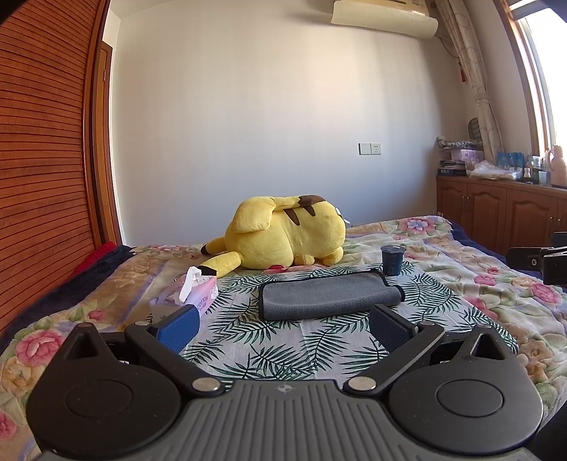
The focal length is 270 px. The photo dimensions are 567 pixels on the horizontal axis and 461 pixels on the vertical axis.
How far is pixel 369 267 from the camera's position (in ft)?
2.331

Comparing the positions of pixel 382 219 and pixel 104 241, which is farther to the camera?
pixel 382 219

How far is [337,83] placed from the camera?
5.319 feet

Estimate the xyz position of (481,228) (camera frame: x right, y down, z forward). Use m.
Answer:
(1.263, -0.109, 1.372)

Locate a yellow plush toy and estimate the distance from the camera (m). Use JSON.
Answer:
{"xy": [287, 236], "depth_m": 0.814}

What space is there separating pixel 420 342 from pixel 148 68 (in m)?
2.258

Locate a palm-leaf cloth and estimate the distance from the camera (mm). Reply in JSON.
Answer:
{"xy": [284, 351], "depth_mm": 393}

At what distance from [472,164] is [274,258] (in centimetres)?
162.1

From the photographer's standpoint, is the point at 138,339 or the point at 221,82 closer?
the point at 138,339

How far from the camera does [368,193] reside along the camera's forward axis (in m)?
1.843

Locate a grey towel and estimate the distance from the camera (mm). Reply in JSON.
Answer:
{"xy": [328, 296], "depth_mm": 547}

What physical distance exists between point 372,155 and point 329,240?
1.247m

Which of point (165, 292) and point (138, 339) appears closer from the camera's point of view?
point (138, 339)

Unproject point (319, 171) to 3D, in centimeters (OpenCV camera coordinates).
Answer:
(23.0, -51.6, 178.9)

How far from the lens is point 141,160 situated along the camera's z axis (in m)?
1.671

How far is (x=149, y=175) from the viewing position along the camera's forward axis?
1.707 meters

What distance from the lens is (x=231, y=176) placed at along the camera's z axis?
5.783 feet

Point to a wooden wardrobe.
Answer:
[43,142]

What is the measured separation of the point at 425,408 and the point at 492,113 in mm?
2162

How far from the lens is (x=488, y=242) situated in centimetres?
131.0

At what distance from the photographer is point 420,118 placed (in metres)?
1.698
